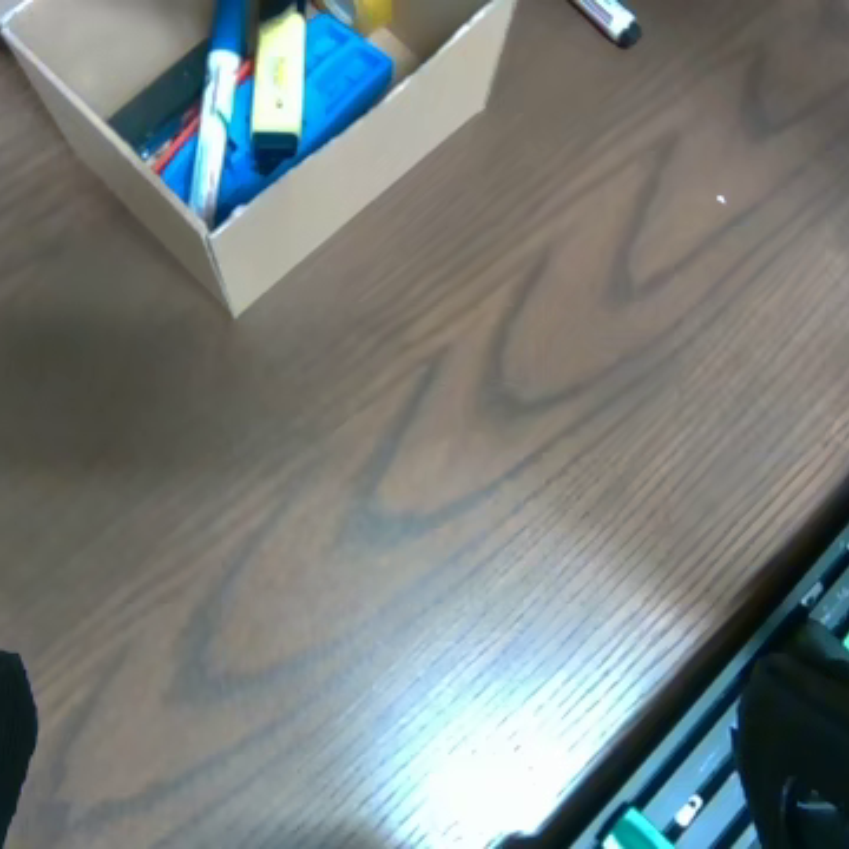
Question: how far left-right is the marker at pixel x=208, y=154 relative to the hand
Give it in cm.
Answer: 8.6 cm to the left

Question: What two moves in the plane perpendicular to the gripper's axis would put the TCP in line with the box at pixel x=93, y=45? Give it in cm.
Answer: 14.0 cm to the left, 7.5 cm up

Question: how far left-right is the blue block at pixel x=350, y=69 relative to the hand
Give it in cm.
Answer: 1.6 cm to the left

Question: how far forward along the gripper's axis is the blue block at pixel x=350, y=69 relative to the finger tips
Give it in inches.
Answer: 15.3 in

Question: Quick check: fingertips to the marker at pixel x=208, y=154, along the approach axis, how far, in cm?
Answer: 33.7 cm

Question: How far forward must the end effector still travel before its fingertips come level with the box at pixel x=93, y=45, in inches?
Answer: 13.7 in

